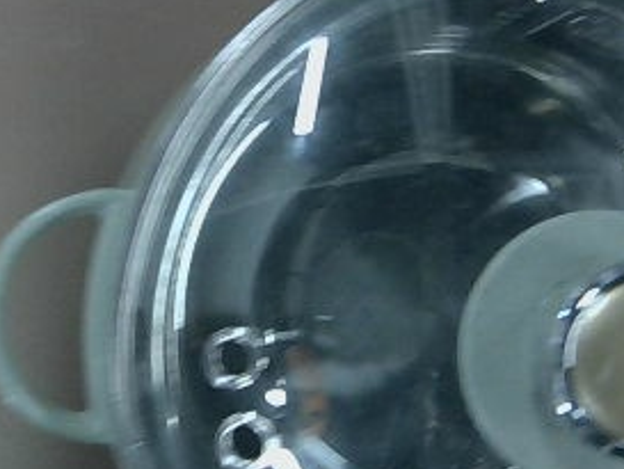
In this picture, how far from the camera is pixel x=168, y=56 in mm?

roughly 414 mm

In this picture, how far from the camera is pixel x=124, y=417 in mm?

roughly 291 mm

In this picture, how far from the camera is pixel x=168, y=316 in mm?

roughly 323 mm

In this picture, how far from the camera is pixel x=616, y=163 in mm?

roughly 366 mm

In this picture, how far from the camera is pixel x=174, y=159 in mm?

roughly 298 mm

